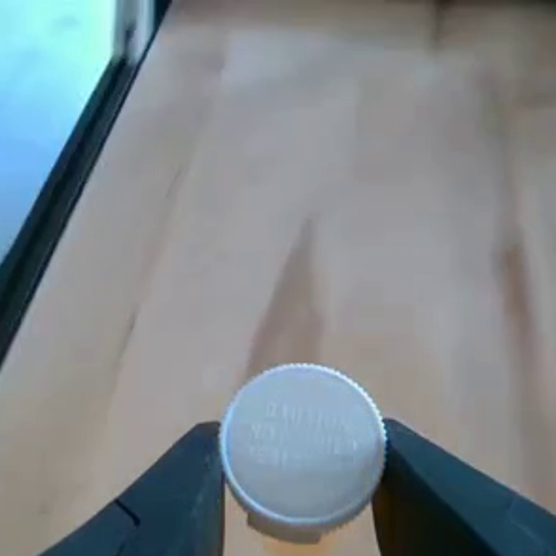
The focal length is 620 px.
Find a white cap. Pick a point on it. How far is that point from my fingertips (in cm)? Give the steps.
Where the fingertips would meet: at (303, 445), depth ≈ 10.9 cm
White cap: at (301, 426), depth ≈ 9.7 cm
Forward = object depth − fingertip depth = 9.7 − 10.9 = -1.2 cm
Right of the fingertips ≈ -0.1 cm
Down from the fingertips ≈ -0.5 cm
Straight-line distance = √(forward² + right² + down²) = √((-1.2)² + (-0.1)² + (-0.5)²) = 1.3 cm
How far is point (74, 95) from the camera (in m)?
0.377
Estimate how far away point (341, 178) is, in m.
0.327
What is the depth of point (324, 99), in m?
0.370
